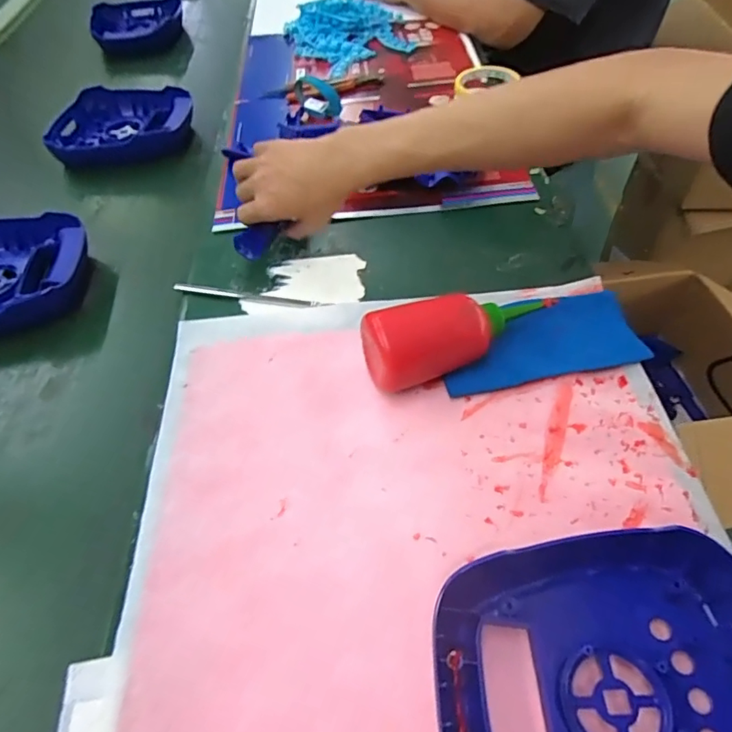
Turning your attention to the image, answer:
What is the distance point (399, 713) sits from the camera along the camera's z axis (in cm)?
27.7

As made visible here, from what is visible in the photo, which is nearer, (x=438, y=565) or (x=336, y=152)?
(x=438, y=565)

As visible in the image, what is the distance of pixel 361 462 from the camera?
1.243ft

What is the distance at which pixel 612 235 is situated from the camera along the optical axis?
137.4 centimetres

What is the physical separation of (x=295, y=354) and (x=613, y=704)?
0.328 metres

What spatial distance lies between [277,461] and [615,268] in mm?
1067

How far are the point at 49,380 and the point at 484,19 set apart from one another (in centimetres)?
85.5

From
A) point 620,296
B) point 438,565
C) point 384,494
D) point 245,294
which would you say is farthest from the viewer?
point 620,296

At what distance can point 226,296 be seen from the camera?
50.0 cm

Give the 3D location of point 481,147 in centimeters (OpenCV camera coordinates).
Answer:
(9.0, -16.9, 38.4)

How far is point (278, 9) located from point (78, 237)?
0.955 metres

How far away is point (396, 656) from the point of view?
296 mm

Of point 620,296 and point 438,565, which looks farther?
point 620,296

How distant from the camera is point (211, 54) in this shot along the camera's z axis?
3.171ft

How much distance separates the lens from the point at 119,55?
91.3cm

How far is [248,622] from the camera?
12.07 inches

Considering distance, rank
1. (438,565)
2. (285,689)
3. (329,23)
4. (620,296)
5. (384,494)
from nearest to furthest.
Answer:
(285,689), (438,565), (384,494), (329,23), (620,296)

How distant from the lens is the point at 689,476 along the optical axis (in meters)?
0.354

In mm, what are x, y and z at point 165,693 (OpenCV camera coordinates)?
(-115, 189, 286)

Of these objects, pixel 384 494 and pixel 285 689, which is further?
pixel 384 494

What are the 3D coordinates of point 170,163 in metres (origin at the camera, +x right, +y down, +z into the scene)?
(-0.274, -0.285, 0.697)

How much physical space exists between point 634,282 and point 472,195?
719 millimetres

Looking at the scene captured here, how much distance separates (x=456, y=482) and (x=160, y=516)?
21.5 centimetres
